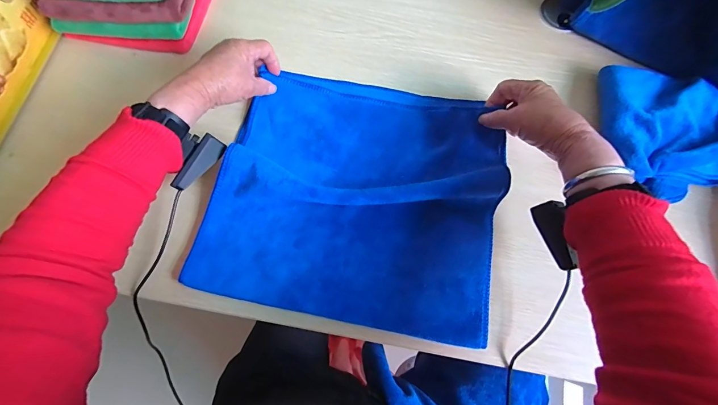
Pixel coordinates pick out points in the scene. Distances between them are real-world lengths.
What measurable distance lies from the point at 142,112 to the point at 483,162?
1.199 feet

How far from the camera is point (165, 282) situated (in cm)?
36.6

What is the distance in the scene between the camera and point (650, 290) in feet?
0.736

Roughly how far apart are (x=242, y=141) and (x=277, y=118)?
0.177 feet

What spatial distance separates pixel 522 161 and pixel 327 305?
313 millimetres

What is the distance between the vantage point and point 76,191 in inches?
10.69

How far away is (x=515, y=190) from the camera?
41.4 centimetres

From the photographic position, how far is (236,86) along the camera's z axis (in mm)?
361

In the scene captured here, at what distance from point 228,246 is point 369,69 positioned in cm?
30.3

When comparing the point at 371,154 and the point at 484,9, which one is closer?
the point at 371,154

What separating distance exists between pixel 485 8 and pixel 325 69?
269 millimetres

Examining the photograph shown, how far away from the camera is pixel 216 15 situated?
49.6 cm

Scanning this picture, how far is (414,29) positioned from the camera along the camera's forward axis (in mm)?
482

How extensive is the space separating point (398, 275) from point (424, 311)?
0.046 meters

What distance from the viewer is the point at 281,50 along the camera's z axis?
46.0cm

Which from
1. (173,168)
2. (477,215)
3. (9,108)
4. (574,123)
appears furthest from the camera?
(9,108)

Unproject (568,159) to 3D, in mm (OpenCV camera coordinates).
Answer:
(196, -40, 304)

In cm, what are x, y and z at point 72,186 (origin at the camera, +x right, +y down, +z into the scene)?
(-23.7, -1.3, 26.9)

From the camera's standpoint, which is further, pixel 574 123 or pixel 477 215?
pixel 477 215

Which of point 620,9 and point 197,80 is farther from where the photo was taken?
point 620,9

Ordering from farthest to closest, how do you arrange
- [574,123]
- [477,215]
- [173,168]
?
1. [477,215]
2. [173,168]
3. [574,123]

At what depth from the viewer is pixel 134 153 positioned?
298 millimetres

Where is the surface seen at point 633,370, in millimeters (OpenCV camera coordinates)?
(187, 114, 222)
